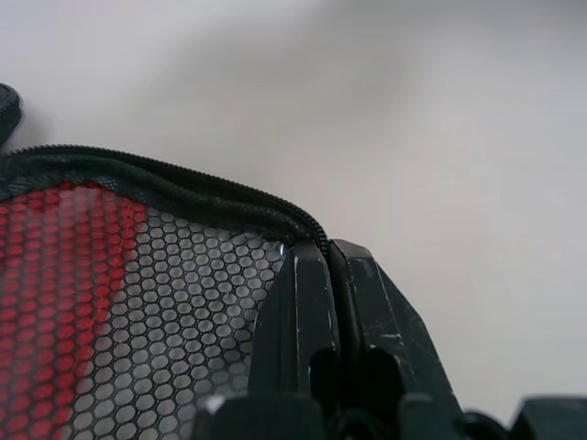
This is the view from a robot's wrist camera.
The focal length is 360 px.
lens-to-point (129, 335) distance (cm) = 9.0
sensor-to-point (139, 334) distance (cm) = 9.0
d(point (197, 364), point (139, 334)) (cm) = 1.8
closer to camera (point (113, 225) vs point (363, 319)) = point (363, 319)
